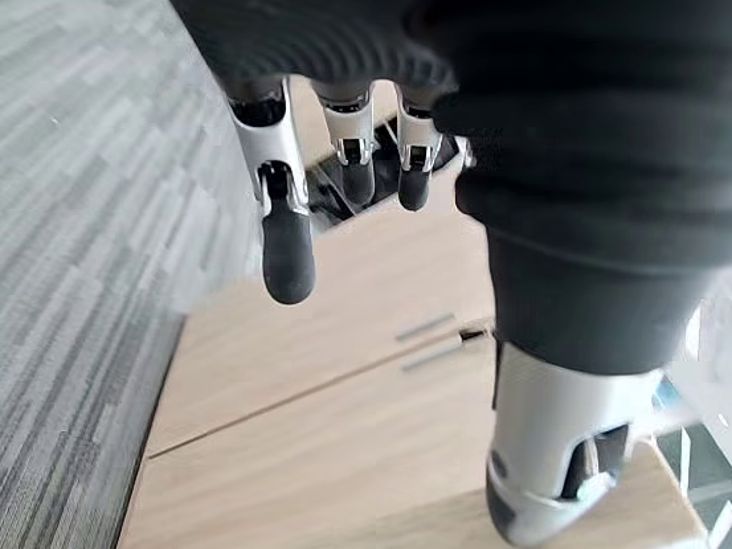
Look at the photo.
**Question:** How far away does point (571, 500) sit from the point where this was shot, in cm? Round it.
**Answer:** Its depth is about 7 centimetres.

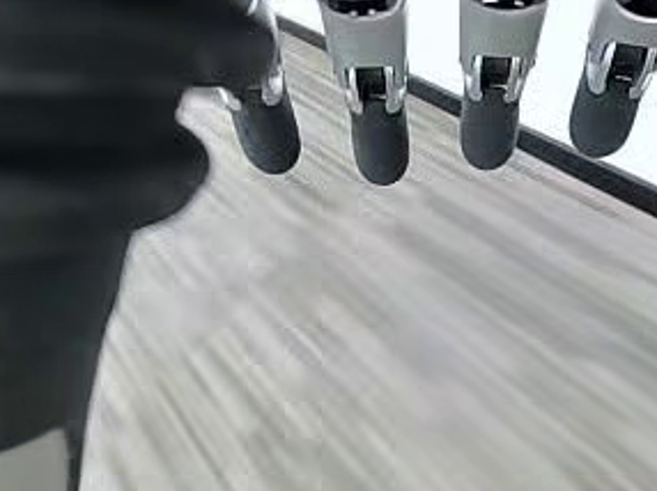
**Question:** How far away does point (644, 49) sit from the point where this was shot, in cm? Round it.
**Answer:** Its depth is about 15 centimetres.

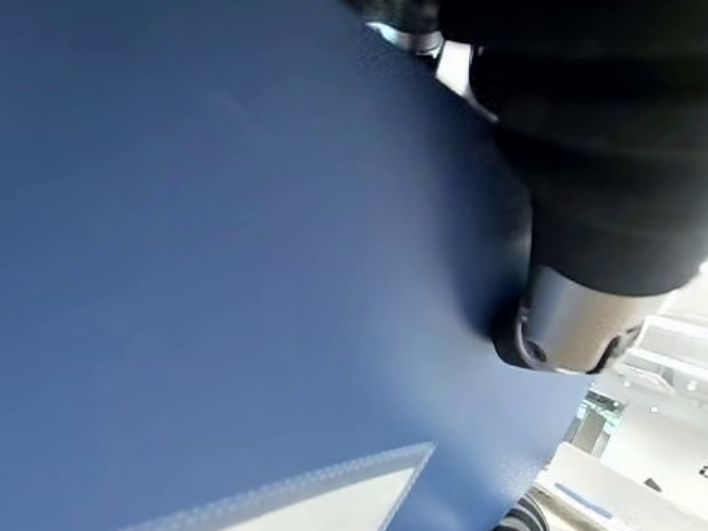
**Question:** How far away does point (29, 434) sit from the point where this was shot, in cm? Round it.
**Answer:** Its depth is about 5 centimetres.

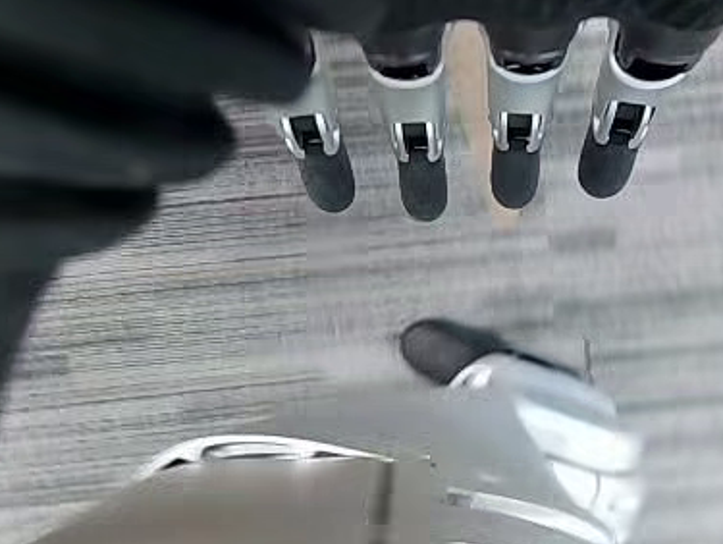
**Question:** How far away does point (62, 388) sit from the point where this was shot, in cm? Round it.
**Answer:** Its depth is about 59 centimetres.

